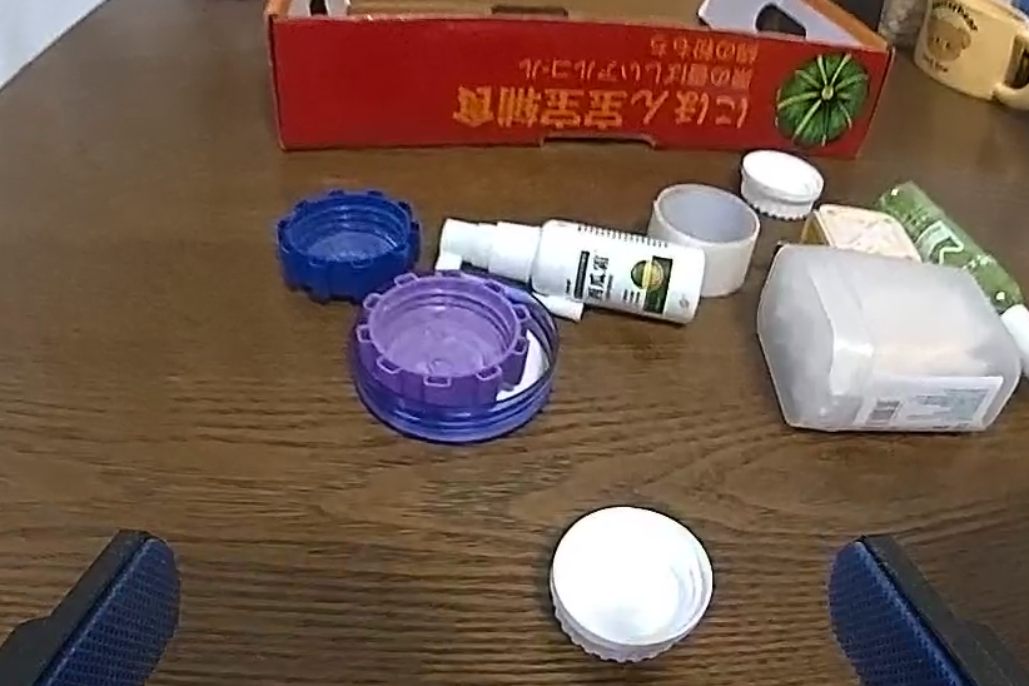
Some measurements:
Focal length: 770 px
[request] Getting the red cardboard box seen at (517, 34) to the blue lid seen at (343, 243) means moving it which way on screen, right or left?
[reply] Left
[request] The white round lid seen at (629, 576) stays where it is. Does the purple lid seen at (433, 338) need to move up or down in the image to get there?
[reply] Down
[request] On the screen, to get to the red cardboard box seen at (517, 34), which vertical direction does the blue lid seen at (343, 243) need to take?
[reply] Up
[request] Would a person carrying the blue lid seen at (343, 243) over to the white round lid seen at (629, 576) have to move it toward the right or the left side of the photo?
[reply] Right
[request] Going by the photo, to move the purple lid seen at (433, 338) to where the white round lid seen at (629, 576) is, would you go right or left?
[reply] Right
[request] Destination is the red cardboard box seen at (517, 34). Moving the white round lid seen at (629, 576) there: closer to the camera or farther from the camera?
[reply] Farther
